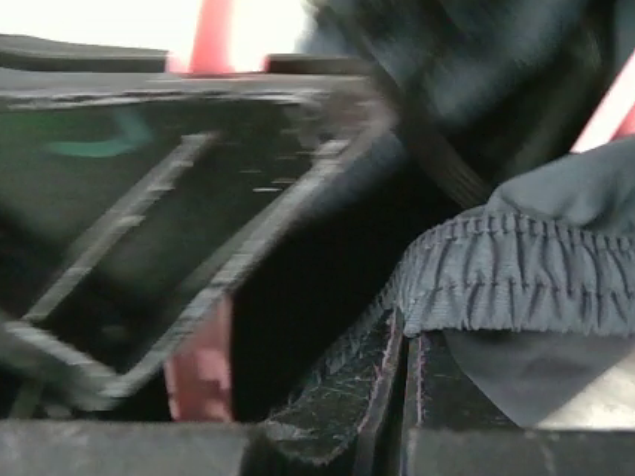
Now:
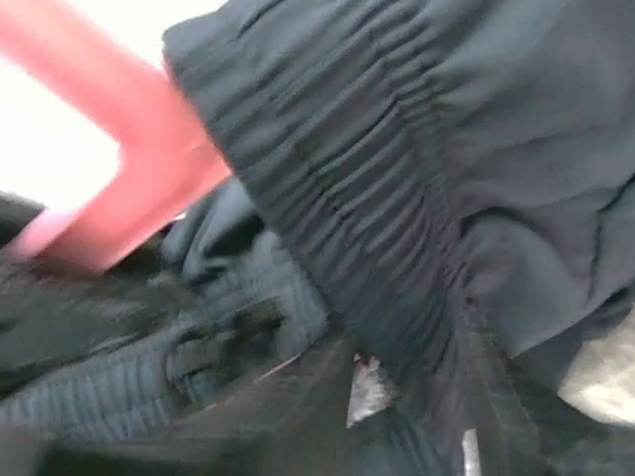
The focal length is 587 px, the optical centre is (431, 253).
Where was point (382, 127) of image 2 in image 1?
moved
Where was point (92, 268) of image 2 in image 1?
moved
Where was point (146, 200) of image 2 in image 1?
moved
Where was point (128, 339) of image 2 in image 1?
moved
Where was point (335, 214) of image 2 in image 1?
moved
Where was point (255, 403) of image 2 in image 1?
on the gripper
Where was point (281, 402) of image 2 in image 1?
on the gripper
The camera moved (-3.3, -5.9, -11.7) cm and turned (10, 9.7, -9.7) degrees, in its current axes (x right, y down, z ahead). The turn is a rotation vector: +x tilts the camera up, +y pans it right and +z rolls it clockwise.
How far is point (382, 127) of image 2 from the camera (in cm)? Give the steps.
Match in image 1: it moved, so can't triangulate
Depth ≈ 11.5 cm
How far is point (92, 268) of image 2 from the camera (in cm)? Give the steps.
Match in image 1: it moved, so can't triangulate
Depth ≈ 11.5 cm
